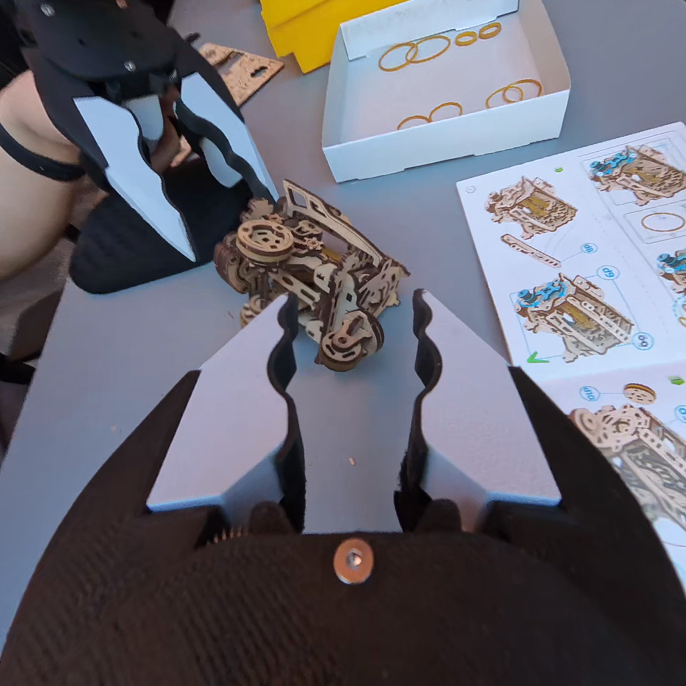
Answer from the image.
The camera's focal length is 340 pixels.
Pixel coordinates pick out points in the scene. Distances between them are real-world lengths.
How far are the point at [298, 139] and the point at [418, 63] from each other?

Best guess: 14 cm.

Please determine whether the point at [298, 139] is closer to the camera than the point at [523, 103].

no

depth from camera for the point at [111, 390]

About 27 cm from the camera.

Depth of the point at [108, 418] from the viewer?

I'd estimate 26 cm.

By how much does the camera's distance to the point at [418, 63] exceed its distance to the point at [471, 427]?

About 23 cm further away.

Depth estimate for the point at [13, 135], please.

26 cm from the camera.

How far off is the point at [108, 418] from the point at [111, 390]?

Straight line: 2 cm.

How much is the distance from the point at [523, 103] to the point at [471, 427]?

The distance is about 23 cm.

